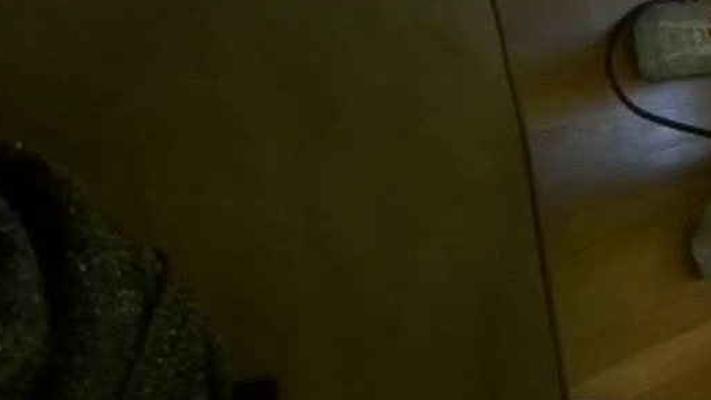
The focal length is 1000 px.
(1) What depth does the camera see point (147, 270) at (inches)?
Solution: 13.2 in
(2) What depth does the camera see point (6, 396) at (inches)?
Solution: 11.5 in
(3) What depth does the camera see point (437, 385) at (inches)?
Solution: 19.9 in
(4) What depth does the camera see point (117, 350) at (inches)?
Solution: 12.4 in
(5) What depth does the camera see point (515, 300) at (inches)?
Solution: 22.6 in
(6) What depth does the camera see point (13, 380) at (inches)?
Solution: 11.5 in
